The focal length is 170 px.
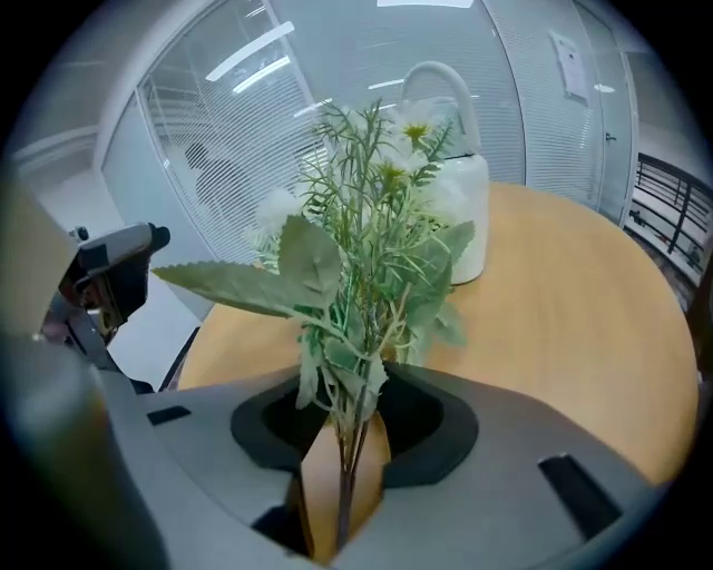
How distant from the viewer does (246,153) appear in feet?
2.145

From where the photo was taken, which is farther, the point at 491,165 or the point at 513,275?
the point at 491,165

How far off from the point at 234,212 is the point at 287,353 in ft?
3.569

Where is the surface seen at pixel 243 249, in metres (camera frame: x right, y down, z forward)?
(-0.787, -0.220, 1.017)

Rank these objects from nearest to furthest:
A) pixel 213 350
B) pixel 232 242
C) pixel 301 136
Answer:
pixel 213 350, pixel 301 136, pixel 232 242

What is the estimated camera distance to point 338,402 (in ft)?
0.260

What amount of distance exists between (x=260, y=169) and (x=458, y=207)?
99.7 cm

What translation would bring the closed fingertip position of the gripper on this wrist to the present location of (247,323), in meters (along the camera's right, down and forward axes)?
(-0.174, 0.016, 0.137)

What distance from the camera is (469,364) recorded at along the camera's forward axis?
10.8cm

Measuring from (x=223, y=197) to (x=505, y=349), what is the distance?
4.228 feet

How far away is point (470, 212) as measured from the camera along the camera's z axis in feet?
0.404

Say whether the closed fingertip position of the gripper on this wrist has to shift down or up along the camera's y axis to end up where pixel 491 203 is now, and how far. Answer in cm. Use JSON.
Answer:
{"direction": "up", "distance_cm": 23.9}

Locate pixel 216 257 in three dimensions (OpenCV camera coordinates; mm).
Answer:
(-1067, -183, 1046)

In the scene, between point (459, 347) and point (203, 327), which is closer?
point (459, 347)

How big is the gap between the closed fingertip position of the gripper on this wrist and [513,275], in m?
0.200

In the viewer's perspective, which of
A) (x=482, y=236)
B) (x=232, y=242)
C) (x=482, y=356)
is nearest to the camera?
(x=482, y=356)

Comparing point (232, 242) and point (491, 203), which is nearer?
point (491, 203)

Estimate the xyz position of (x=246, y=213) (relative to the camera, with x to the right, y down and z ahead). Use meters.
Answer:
(-0.669, -0.415, 0.864)

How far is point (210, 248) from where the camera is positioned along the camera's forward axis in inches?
39.51

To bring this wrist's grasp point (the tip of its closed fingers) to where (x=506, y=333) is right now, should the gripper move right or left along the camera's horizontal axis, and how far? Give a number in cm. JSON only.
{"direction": "right", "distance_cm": 13.4}

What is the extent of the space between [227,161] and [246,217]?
34.6 centimetres

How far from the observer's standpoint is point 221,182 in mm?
733

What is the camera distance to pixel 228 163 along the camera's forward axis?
0.672 m

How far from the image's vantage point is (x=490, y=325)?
0.124m

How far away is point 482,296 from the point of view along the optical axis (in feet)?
0.490

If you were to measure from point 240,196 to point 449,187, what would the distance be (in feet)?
3.622

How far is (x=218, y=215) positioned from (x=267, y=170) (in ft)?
1.548
